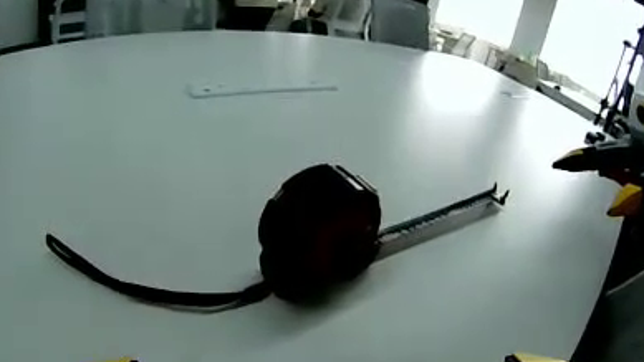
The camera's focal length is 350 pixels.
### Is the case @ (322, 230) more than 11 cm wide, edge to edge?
nope

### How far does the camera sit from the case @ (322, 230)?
212 mm

